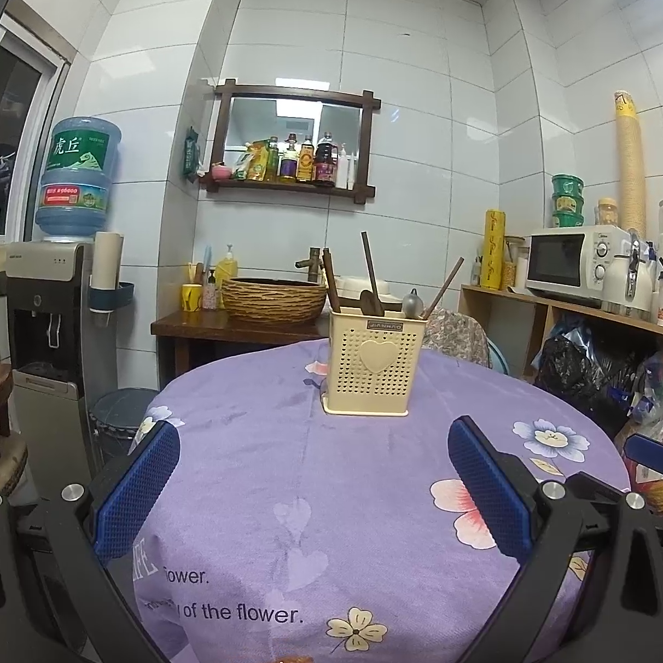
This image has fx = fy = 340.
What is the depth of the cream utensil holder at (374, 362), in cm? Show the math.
Physical size ≈ 13.3 cm
Edge pixels: (329, 359), (416, 368)
Size in pixels = √((416 - 329)² + (368 - 359)²) = 87 px
Depth = focal length · physical size / size in pixels = 340 · 13.3 / 87 = 52.0 cm
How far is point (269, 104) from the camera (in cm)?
132.0
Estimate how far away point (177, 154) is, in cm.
102.9
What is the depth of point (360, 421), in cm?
47.6
